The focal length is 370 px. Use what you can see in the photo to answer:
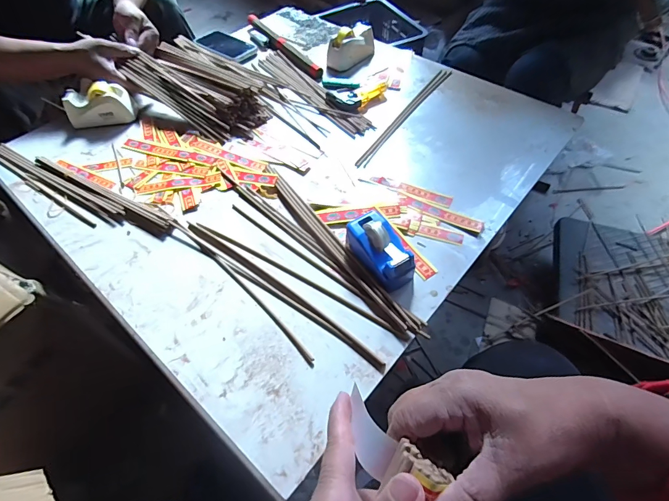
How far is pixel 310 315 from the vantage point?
47.1 cm

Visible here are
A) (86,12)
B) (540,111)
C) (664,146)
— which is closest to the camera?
(540,111)

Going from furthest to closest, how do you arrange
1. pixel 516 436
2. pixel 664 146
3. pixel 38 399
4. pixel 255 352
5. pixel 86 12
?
pixel 664 146, pixel 86 12, pixel 38 399, pixel 255 352, pixel 516 436

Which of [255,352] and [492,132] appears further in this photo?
[492,132]

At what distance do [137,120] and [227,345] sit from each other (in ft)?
1.718

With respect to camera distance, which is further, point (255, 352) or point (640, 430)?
point (255, 352)

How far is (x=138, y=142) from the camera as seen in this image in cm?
68.3

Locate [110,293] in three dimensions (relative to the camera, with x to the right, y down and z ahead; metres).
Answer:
(-0.302, 0.058, 0.498)

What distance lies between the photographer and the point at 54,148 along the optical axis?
680mm

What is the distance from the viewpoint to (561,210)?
3.607 ft

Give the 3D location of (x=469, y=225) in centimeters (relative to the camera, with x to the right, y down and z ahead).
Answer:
(19.7, -3.7, 54.2)

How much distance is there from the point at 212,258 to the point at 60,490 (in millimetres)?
505

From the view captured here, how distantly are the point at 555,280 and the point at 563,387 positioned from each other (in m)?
0.765

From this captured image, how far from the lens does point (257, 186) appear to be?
0.601 m

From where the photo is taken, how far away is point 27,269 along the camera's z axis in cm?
84.8

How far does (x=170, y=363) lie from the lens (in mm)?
440

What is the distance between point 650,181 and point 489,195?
37.88 inches

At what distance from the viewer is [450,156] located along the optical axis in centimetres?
64.1

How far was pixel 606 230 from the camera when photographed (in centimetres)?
94.0

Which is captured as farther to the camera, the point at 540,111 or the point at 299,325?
the point at 540,111

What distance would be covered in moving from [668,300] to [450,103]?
25.20 inches

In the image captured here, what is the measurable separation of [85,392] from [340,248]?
0.557 metres

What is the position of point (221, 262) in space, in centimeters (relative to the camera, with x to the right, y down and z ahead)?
(-15.9, 1.7, 52.0)
